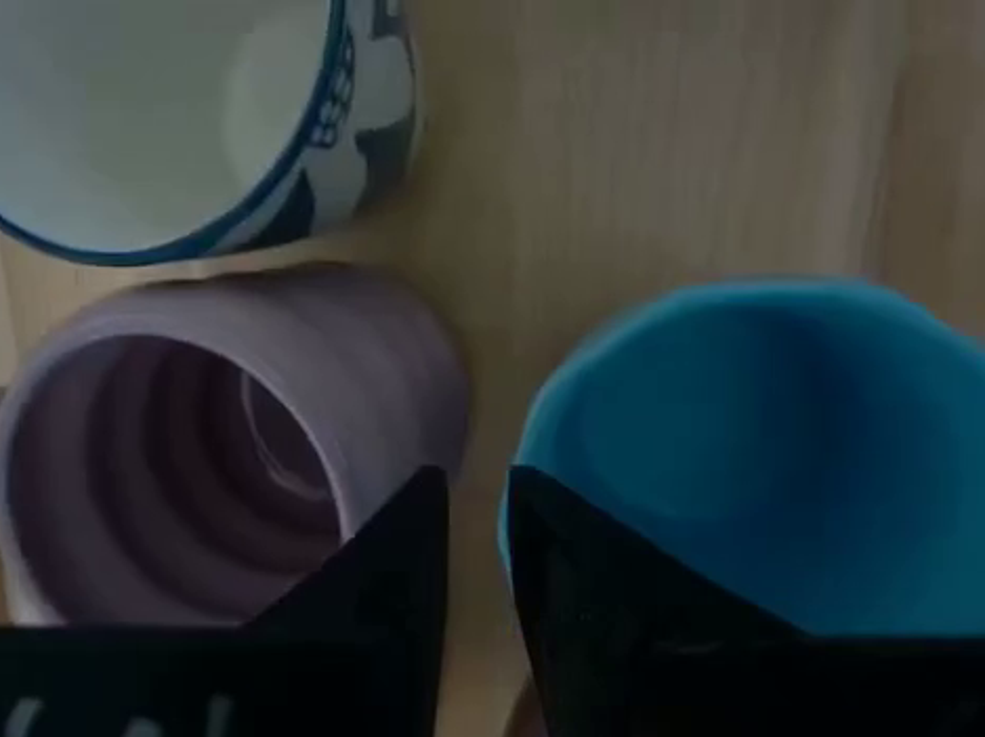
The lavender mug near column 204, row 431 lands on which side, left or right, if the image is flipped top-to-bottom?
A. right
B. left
B
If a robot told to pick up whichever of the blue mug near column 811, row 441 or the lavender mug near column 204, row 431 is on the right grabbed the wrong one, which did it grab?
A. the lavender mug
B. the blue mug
A
